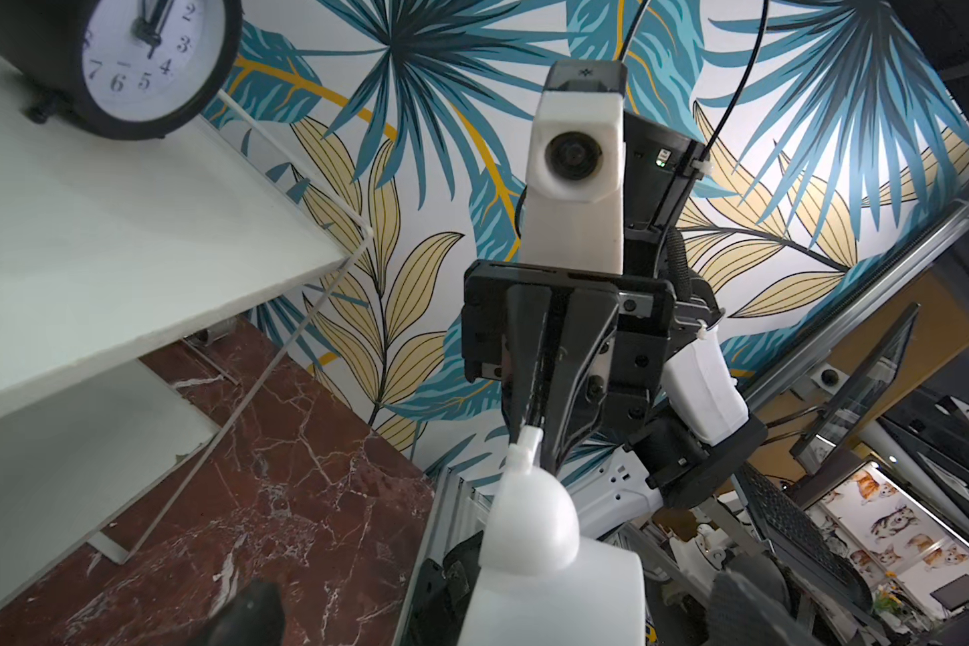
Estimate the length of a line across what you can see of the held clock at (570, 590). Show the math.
Actual span ≈ 4.1 cm
Endpoints: (475, 583), (644, 597)
Span in the image = √((644 − 475)² + (597 − 583)²) = 170 px
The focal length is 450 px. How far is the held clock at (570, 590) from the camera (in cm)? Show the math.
Distance from the camera = focal length × actual span / span in the image = 450 × 4.1 / 170 = 10.9 cm
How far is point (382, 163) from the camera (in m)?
0.701
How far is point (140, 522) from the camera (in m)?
0.423
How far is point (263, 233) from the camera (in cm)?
24.4
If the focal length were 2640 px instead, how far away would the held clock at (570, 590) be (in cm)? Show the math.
Distance from the camera = focal length × actual span / span in the image = 2640 × 4.1 / 170 = 63.7 cm
